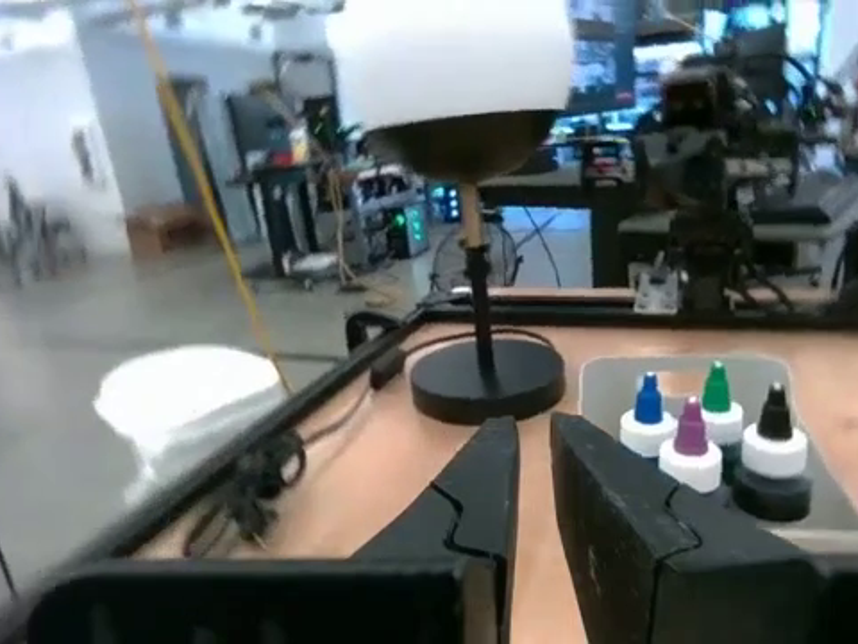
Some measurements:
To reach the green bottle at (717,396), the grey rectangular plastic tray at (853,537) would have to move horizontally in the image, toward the left.
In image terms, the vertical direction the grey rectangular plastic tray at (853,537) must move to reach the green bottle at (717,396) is up.
